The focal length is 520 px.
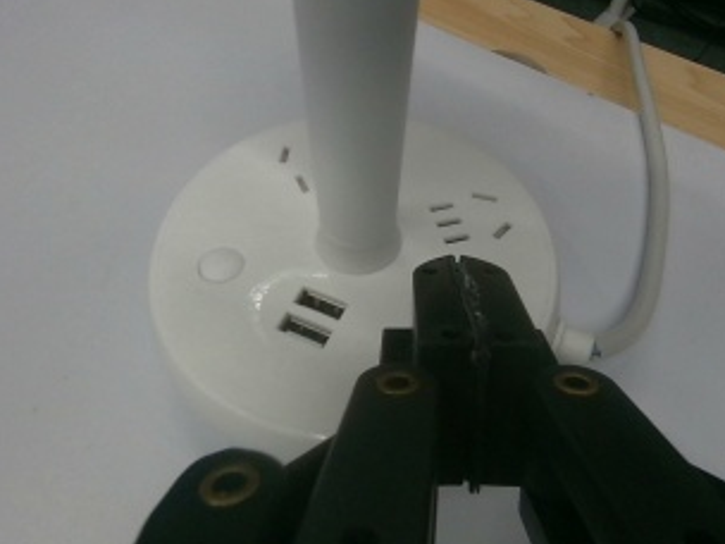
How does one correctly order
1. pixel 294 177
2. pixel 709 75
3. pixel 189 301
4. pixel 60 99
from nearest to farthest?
1. pixel 189 301
2. pixel 294 177
3. pixel 60 99
4. pixel 709 75

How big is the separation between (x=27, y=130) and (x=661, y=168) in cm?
25.9

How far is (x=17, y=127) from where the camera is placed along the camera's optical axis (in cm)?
22.1

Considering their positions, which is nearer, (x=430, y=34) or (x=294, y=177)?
(x=294, y=177)

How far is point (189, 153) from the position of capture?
0.213 metres

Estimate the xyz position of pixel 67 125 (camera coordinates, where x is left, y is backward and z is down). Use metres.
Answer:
(0.120, -0.222, -0.060)

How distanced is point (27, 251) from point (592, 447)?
0.192 meters

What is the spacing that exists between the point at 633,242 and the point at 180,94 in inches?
7.86

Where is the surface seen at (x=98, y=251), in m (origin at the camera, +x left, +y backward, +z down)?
(0.090, -0.186, -0.007)

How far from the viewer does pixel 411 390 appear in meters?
0.072

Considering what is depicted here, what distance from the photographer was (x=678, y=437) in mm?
149

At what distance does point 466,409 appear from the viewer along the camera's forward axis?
0.258ft

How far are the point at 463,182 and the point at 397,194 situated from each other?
4.4 cm

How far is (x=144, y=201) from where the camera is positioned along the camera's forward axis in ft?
0.652

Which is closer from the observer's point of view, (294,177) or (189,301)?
(189,301)

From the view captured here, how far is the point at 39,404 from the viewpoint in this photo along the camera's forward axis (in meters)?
0.155

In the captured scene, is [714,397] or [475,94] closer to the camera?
[714,397]

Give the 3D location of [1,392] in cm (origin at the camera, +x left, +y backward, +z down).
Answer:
(10.4, -15.7, 3.5)

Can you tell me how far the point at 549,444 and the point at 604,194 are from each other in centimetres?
16.6

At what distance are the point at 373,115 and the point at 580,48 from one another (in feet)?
0.828

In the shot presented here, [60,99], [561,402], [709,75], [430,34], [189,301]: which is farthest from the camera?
[709,75]

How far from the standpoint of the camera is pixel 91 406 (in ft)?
0.508

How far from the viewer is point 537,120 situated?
22.9 centimetres
